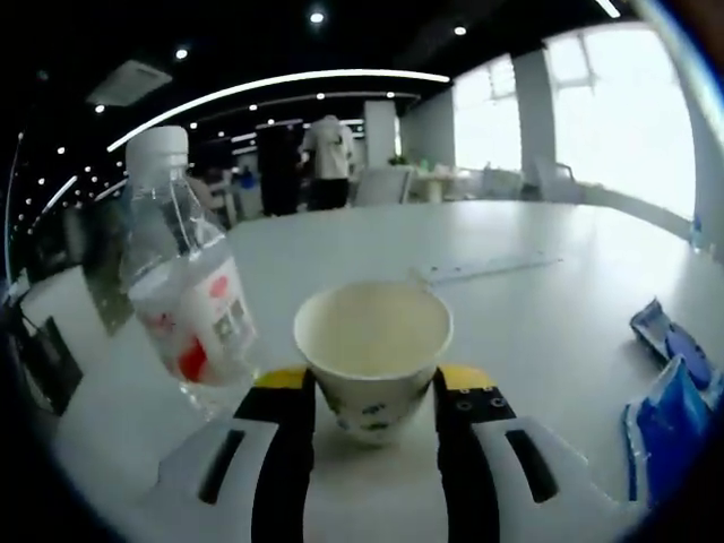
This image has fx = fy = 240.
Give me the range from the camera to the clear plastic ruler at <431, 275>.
31.4 centimeters
